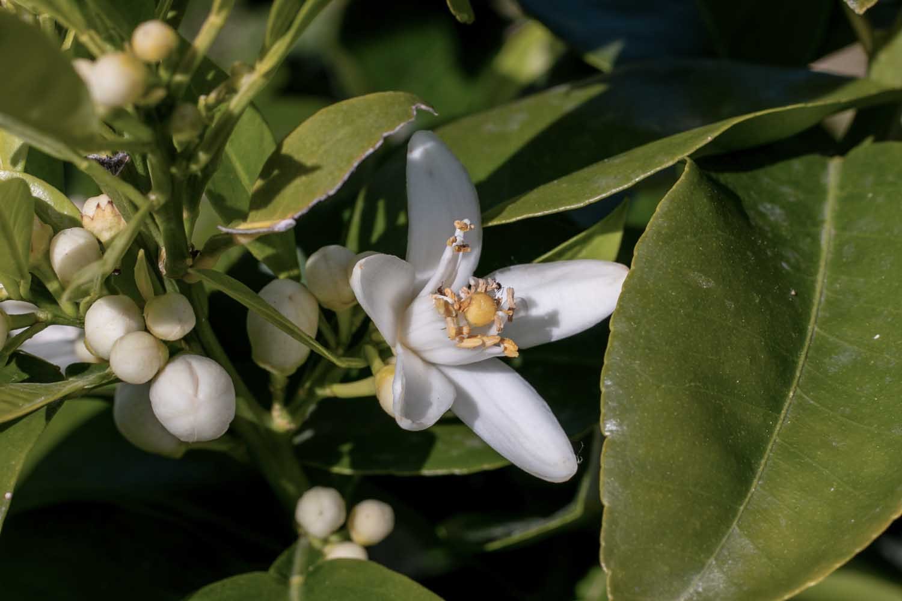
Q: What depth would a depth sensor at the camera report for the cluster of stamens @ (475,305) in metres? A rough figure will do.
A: 0.17
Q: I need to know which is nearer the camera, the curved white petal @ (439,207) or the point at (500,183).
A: curved white petal @ (439,207)
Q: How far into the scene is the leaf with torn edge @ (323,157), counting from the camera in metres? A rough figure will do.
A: 0.16
